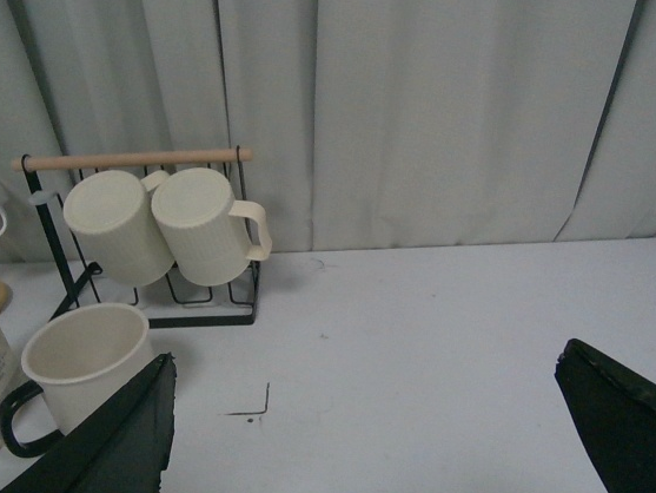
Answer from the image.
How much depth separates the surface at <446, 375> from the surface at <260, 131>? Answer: about 8.3cm
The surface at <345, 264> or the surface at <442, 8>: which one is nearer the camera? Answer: the surface at <442, 8>
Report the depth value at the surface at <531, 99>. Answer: about 53.1cm
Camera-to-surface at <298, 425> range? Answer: about 40.2cm
